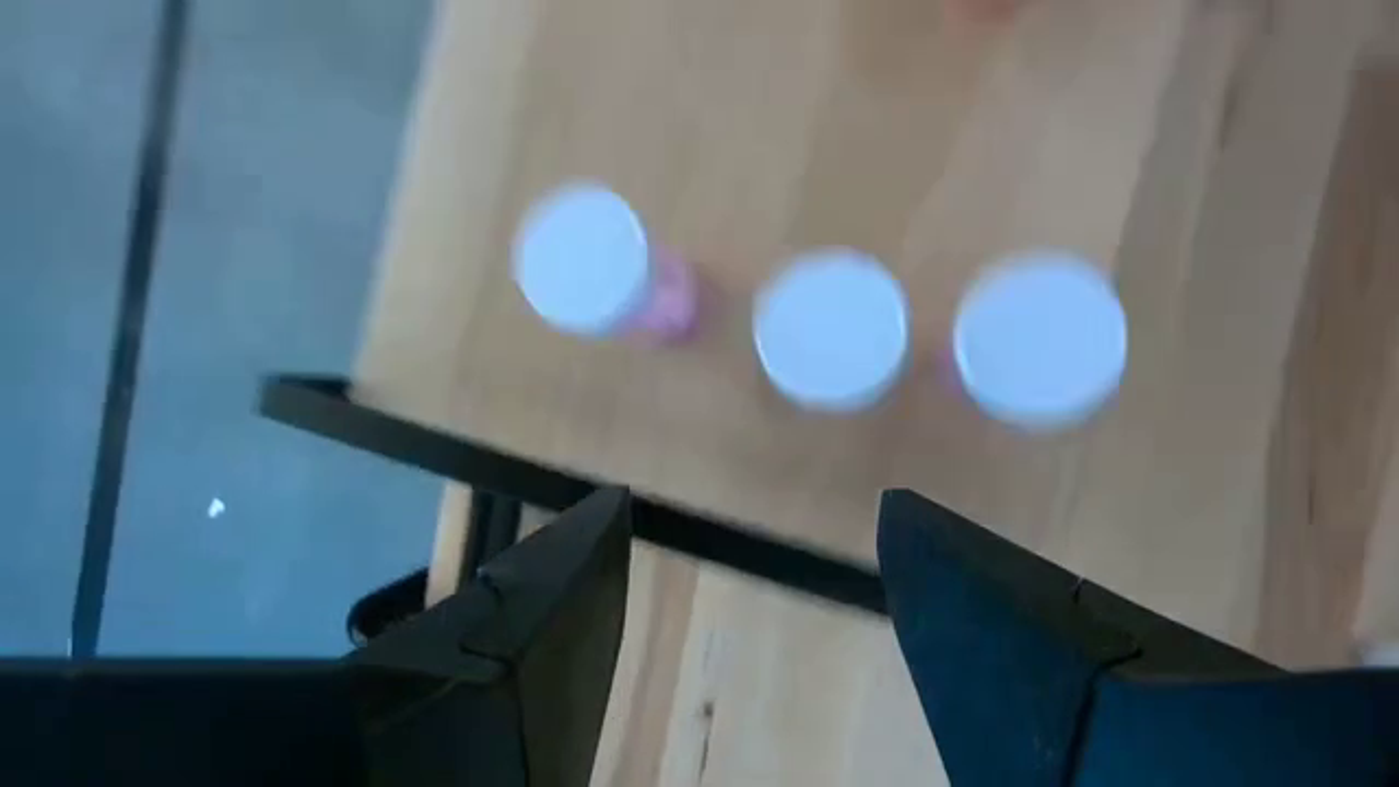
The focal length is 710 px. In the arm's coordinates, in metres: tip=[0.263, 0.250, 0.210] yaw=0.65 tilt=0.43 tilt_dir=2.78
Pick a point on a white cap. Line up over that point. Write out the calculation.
White cap: at (833, 304)
Spot straight below the gripper: (814, 475)
Gap right in the picture ≈ 0.009 m
Gap up in the picture ≈ 0.036 m
Picture right, in the arm's axes = (cos(yaw), sin(yaw)) = (cos(0.65), sin(0.65)) = (0.796, 0.605)
Picture up, in the arm's axes = (-sin(yaw), cos(yaw)) = (-0.605, 0.796)
Move = gap right × picture right + gap up × picture up = 0.009 × (0.796, 0.605) + 0.036 × (-0.605, 0.796) = (-0.015, 0.034) m
New position = tip + move = (0.263, 0.250) + (-0.015, 0.034) = (0.248, 0.284) m
Distance to move = √((-0.015)² + 0.034²) = 0.037 m
Lined up already (within 0.02 m)? 0.037 ≥ 0.02, so no
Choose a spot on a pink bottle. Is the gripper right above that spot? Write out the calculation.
Pink bottle: at (604, 283)
Spot straight below the gripper: (814, 475)
Gap right in the picture ≈ -0.033 m
Gap up in the picture ≈ 0.041 m
Picture right, in the arm's axes = (cos(yaw), sin(yaw)) = (cos(0.65), sin(0.65)) = (0.796, 0.605)
Picture up, in the arm's axes = (-sin(yaw), cos(yaw)) = (-0.605, 0.796)
Move = gap right × picture right + gap up × picture up = -0.033 × (0.796, 0.605) + 0.041 × (-0.605, 0.796) = (-0.051, 0.013) m
New position = tip + move = (0.263, 0.250) + (-0.051, 0.013) = (0.212, 0.263) m
Distance to move = √((-0.051)² + 0.013²) = 0.053 m
Lined up (within 0.02 m)? 0.053 ≥ 0.02, so no
